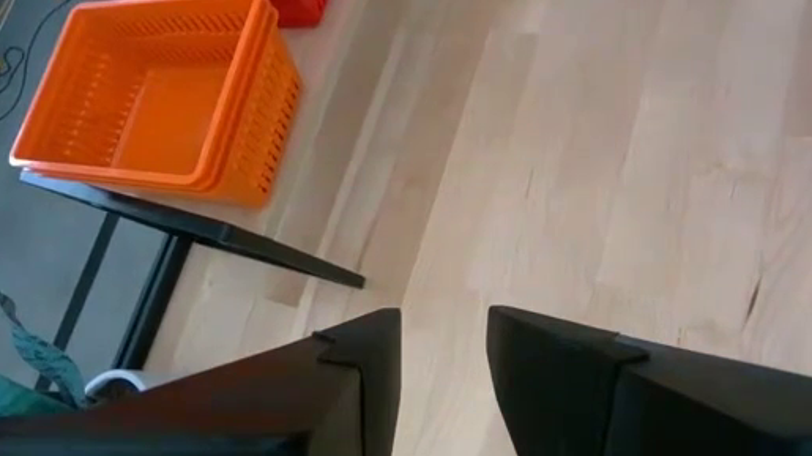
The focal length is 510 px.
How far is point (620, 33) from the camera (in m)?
0.43
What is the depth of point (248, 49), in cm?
26.1
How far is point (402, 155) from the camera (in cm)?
46.9
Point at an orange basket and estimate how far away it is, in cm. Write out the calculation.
Pixel: (164, 103)
Endpoints: (50, 66), (296, 104)
Span in the image = sqrt((296 - 50)**2 + (104 - 66)**2) = 249 px
True span ~ 15.3 cm
Distance = focal length * true span / span in the image = 510 * 15.3 / 249 = 31.3 cm
